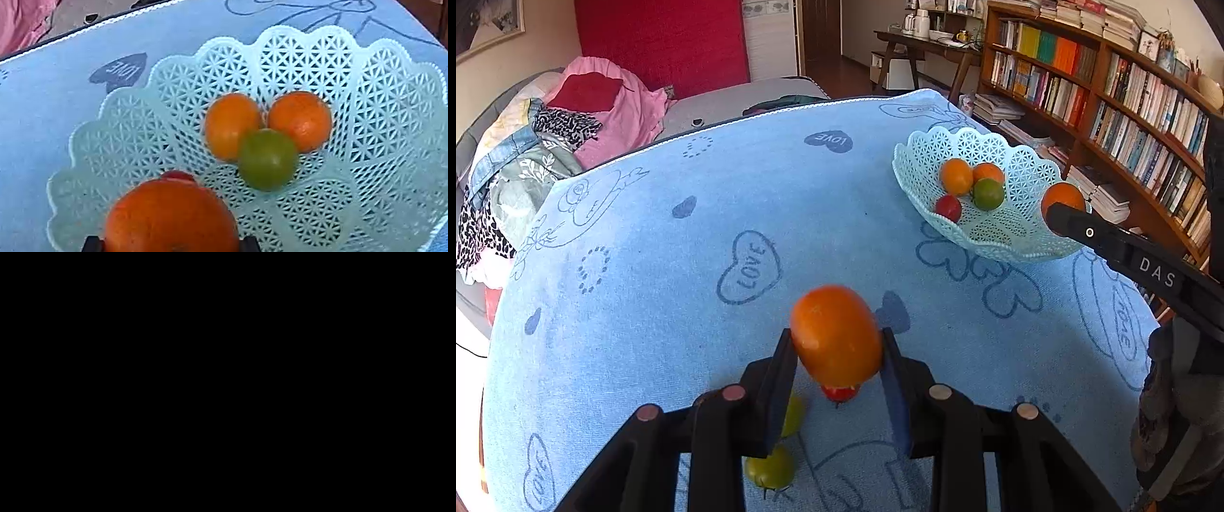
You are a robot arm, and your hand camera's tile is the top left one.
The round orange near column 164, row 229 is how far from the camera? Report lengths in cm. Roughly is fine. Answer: The depth is 11 centimeters.
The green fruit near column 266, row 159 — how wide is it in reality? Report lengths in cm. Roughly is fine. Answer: About 3 centimeters, judging by the image.
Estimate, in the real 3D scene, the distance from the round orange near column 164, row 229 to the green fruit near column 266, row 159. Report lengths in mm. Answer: My estimate is 124 millimeters.
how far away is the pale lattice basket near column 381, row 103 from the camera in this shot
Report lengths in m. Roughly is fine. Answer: I'd estimate 0.23 meters.
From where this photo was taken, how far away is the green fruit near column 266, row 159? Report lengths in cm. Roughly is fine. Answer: 22 centimeters or so.
